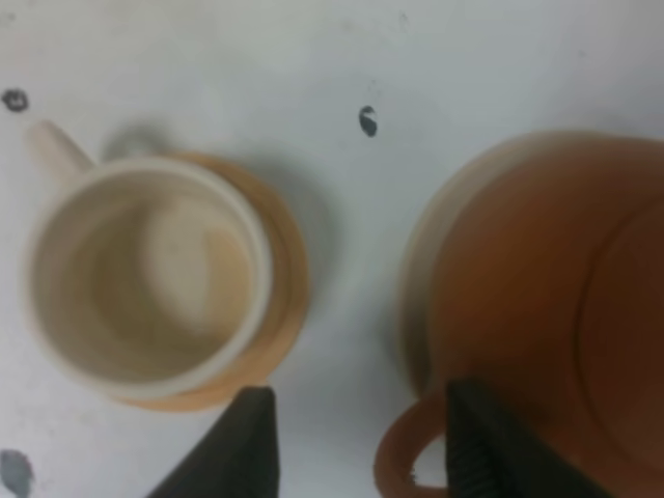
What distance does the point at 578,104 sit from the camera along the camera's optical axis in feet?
0.655

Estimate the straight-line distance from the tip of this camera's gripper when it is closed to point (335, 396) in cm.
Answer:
6.6

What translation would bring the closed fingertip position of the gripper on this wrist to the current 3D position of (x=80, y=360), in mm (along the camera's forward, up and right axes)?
(21, 5, -59)

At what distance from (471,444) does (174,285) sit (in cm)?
10.0

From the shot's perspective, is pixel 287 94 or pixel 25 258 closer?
pixel 25 258

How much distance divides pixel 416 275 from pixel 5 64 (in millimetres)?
133

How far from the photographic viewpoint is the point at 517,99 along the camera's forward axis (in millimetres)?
197

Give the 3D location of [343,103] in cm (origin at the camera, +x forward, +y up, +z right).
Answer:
(19.0, 4.4, 0.3)

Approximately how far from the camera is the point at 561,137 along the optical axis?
0.194 metres

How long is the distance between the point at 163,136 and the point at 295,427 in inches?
3.64

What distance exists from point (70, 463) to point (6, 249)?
2.41 inches

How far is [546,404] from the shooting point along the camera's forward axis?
12.1 centimetres

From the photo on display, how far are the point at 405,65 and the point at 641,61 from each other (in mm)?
77

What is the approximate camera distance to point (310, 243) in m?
0.185

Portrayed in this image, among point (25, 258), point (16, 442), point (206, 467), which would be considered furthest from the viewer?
point (16, 442)

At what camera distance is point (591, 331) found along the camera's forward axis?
4.76 inches

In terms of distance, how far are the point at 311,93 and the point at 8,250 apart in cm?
9.6

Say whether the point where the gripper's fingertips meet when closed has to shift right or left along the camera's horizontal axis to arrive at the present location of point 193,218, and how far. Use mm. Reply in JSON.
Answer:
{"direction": "left", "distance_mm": 41}

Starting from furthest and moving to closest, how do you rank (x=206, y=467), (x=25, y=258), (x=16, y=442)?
(x=16, y=442), (x=25, y=258), (x=206, y=467)

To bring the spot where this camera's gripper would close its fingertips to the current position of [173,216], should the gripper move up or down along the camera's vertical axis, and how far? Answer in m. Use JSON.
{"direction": "up", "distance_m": 0.039}

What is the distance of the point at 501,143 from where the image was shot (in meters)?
0.193

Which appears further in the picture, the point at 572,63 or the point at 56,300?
the point at 572,63

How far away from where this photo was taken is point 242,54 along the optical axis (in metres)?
0.189

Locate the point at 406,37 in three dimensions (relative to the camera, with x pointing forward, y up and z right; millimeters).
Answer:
(195, 65, 22)

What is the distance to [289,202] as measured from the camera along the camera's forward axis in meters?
0.185

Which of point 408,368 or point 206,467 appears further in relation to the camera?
point 408,368

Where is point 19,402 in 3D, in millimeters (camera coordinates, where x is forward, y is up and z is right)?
(174, -41, -86)
